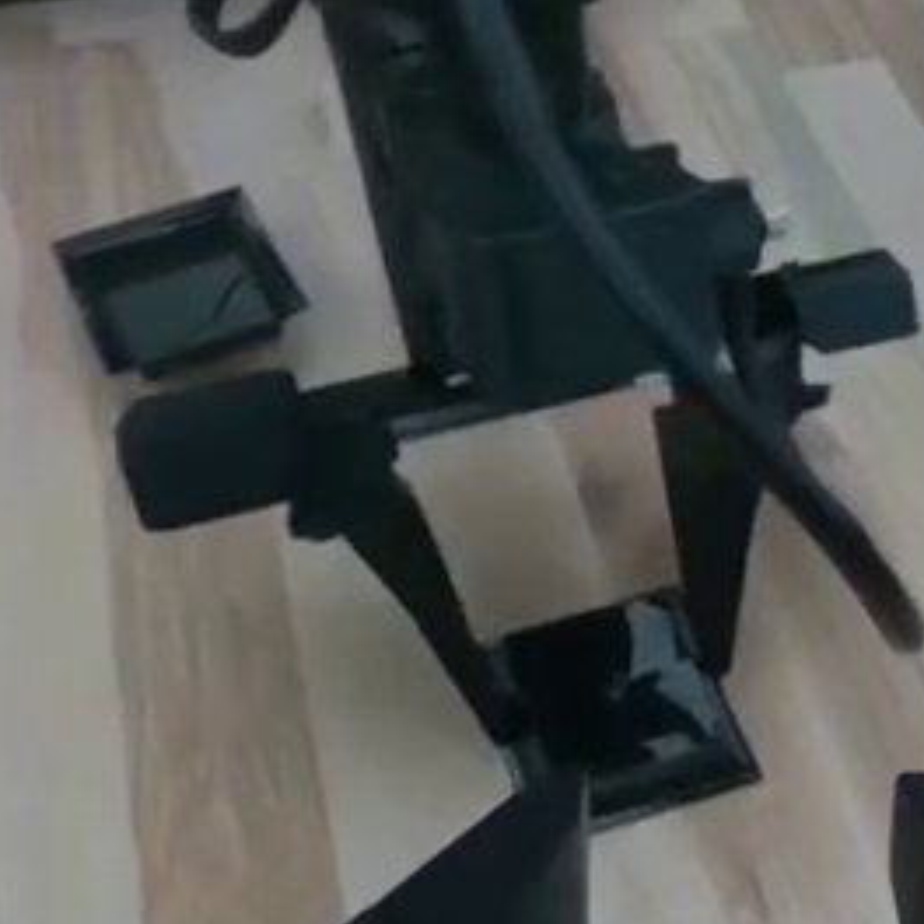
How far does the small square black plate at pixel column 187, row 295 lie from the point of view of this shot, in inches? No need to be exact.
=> 14
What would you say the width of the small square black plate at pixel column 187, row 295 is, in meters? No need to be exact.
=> 0.06
